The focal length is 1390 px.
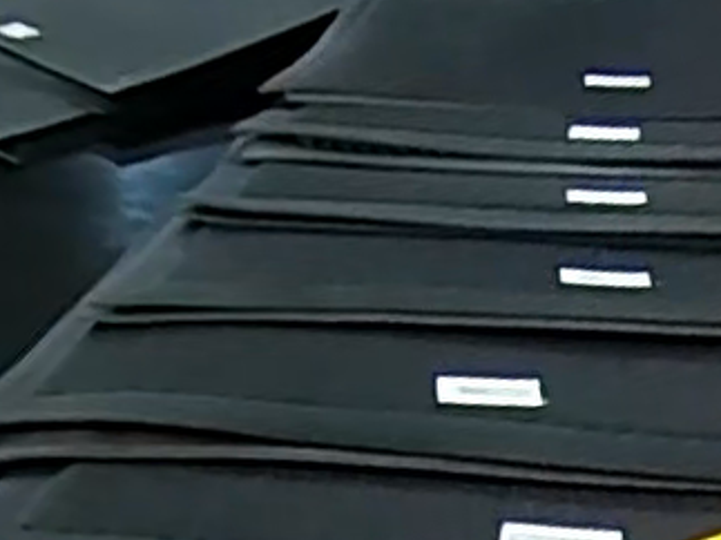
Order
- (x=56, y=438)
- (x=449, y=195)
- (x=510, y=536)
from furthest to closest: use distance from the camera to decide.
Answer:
(x=449, y=195), (x=56, y=438), (x=510, y=536)

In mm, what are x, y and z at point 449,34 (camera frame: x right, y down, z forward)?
(73, -192, 1125)

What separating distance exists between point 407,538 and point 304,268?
24.8 cm

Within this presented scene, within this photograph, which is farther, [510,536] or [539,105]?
[539,105]

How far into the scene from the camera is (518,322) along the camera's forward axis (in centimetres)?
72.0

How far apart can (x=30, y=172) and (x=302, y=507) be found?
57.7 cm

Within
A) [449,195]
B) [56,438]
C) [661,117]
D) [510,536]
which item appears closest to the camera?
[510,536]

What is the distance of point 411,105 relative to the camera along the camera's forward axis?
1.02 metres

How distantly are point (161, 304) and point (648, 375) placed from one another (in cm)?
25.7

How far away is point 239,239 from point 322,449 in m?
0.23

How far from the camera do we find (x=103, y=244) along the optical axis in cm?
101.3

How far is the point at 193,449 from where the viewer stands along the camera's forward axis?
63.3cm

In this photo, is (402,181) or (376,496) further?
(402,181)

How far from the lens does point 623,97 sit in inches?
39.75

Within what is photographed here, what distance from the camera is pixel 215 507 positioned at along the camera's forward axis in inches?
23.34

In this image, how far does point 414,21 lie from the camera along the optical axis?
113.7cm

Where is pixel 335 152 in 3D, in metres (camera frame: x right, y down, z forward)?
(-0.017, -0.080, 0.945)

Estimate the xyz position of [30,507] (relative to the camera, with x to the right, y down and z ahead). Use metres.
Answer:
(-0.139, 0.100, 0.592)

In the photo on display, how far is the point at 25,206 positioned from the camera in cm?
105.3

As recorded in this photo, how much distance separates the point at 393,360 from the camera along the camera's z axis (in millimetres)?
697

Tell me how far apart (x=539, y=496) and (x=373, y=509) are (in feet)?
0.24

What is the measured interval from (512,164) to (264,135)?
175 mm
